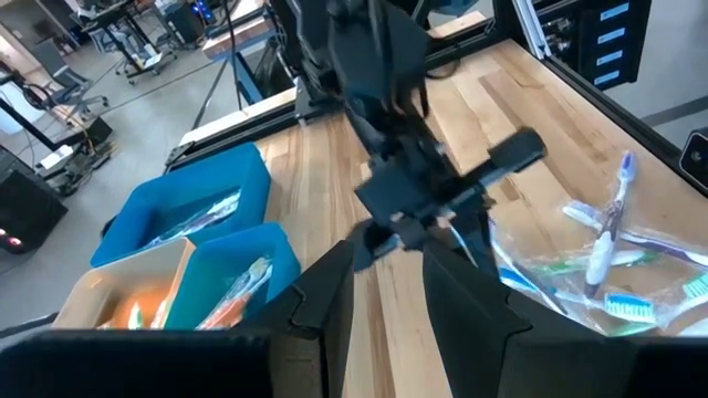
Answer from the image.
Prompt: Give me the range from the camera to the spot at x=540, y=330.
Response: 5.8 centimetres

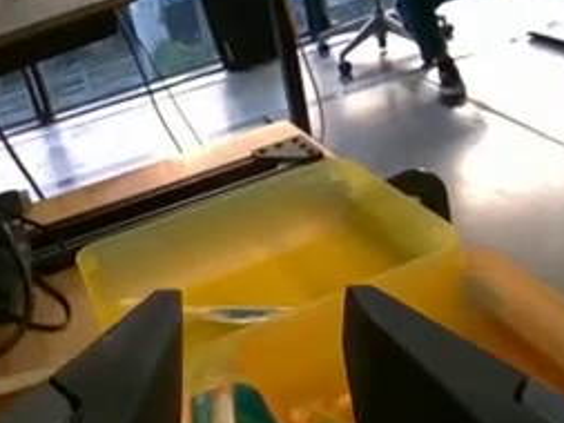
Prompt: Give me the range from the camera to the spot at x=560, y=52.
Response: 331.8 centimetres

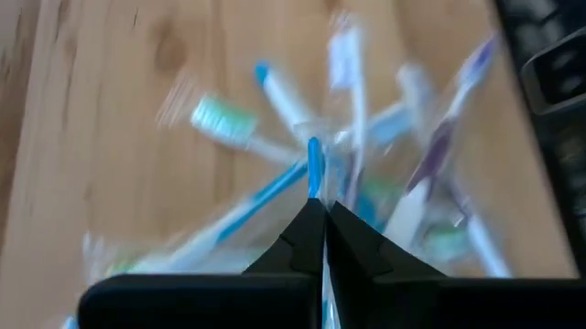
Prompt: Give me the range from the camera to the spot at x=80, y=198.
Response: 13.5 centimetres

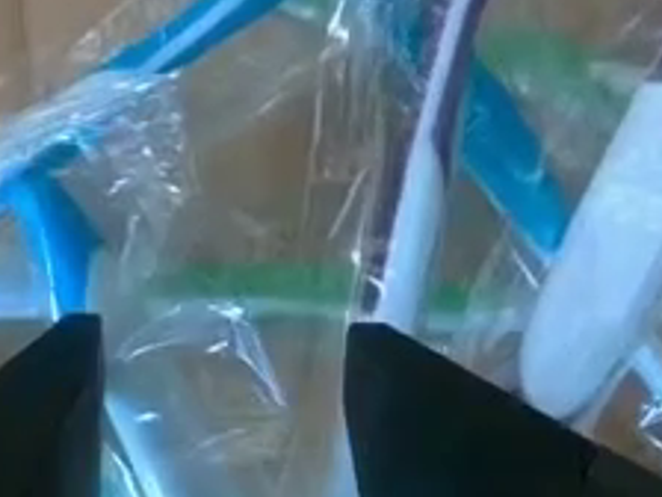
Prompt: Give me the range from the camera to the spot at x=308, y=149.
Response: 14.3 centimetres

